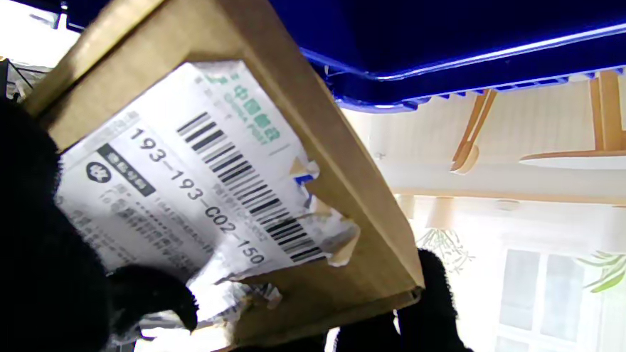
### Which one is less deep in the scene, the package @ column 231, row 152 or pixel column 279, row 283? Answer in JSON.
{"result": "package @ column 231, row 152"}

### Not the pixel distance, the real one: how far is the white barcode label @ column 203, row 180 from the package @ column 231, row 152 (metres)? Answer in JSON.
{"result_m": 0.011}

### Report the depth value at pixel column 208, row 28. Answer in metres. Answer in JSON.
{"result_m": 0.073}

### Distance from camera to pixel column 457, row 257: does it exceed 1m? Answer in JSON.
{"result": false}

### Find the difference in distance from the camera, pixel column 558, row 254 versus the white barcode label @ column 203, row 180. Answer in metres. Answer in JSON.
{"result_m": 0.395}

### What's the range from the camera to pixel column 458, row 147 (metres)? Answer in JSON.
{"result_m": 0.612}

### please estimate depth for pixel column 215, row 138
Answer in metres. Answer in JSON.
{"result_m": 0.086}

### Estimate how far from the lens pixel column 113, row 211 is. Answer in metres. Answer in JSON.
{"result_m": 0.098}

